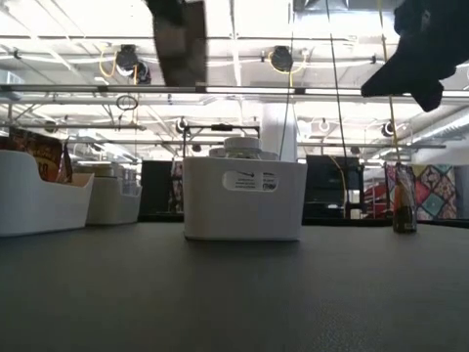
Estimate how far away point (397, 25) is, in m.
0.43
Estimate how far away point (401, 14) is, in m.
0.41
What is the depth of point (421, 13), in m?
0.39
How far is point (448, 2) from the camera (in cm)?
30.3
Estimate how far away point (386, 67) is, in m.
0.39
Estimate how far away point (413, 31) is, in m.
0.42
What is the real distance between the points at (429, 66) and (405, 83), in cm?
3.3
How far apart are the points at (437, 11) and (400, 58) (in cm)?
8.4
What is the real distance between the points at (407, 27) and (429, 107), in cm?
10.9
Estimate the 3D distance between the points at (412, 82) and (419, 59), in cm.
3.6
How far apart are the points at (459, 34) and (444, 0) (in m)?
0.07
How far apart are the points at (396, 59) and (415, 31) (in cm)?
6.5
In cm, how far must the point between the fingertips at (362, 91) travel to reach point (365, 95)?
0.7
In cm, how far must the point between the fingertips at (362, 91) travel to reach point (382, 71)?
3.1
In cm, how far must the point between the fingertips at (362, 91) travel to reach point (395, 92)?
3.9
